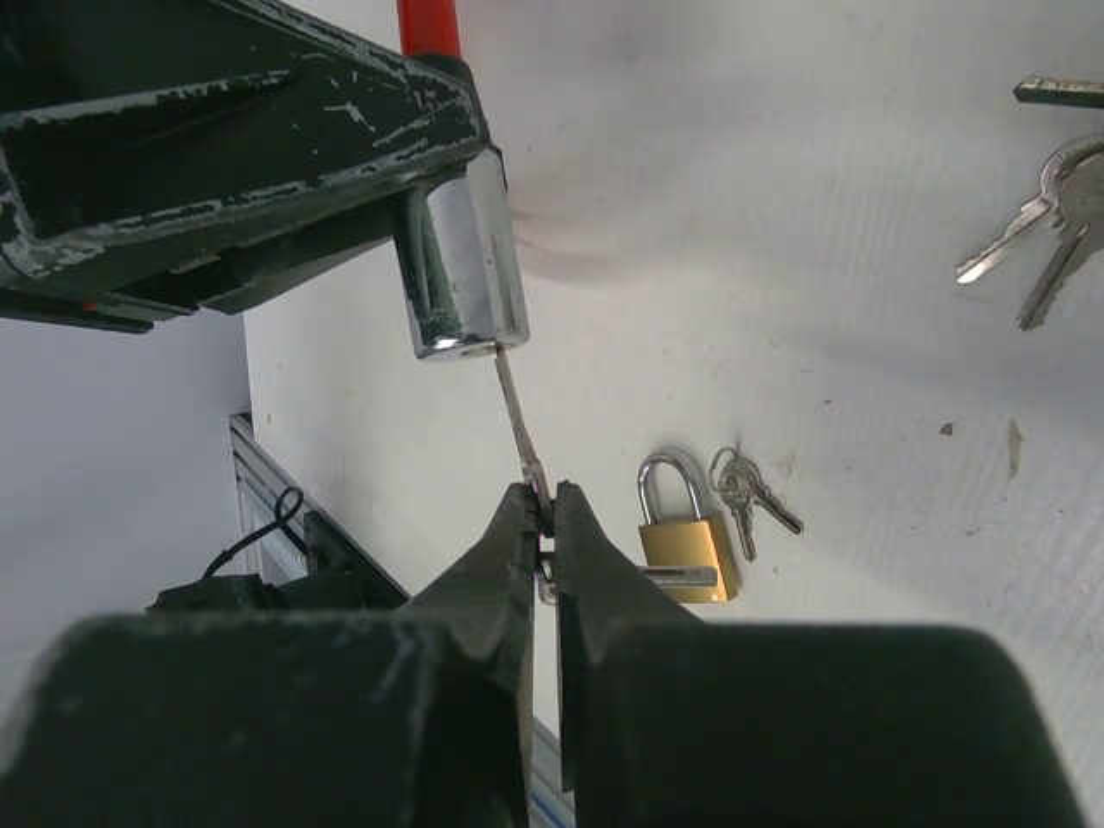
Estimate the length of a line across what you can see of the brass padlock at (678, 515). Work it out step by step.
Real size ≈ 5.8 cm
Endpoints: (663, 454), (701, 603)
Size in pixels = sqrt((701 - 663)^2 + (603 - 454)^2) = 154 px
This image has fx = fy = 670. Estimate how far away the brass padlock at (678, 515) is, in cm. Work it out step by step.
Depth = focal length * real size / size in pixels = 670 * 5.8 / 154 = 25.2 cm
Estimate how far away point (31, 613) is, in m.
0.653
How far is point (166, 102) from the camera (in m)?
0.115
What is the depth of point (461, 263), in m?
0.131
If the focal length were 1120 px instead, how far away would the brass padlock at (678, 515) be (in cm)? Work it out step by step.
Depth = focal length * real size / size in pixels = 1120 * 5.8 / 154 = 42.2 cm
